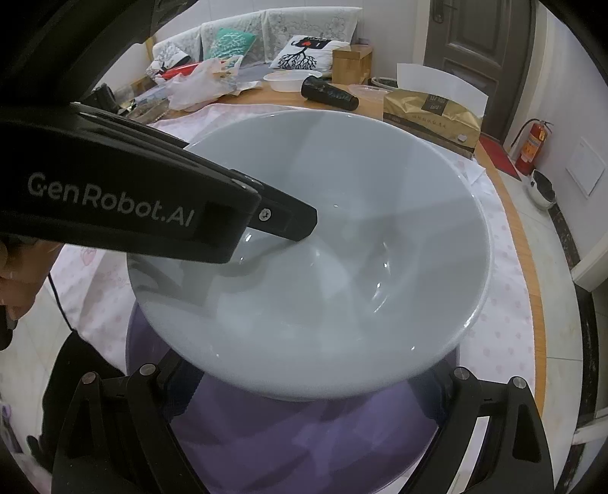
### For this image, determine the depth of the purple plate at (304, 448). Answer in cm.
10.8 cm

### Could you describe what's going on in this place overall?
A shiny white bowl sits above a larger purple dish at a table covered with a pale patterned cloth, with black gripper parts reaching in from the left and bottom. Various items, including a gold box and a dark cylindrical object, are toward the far end of the table. Behind it are a seat with cushions, a dark door and a red fire extinguisher by the wall.

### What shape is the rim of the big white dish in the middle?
The rim of the white dish is round.

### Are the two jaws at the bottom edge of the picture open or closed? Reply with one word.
Open

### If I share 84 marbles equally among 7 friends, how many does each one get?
Each friend gets 12 marbles.

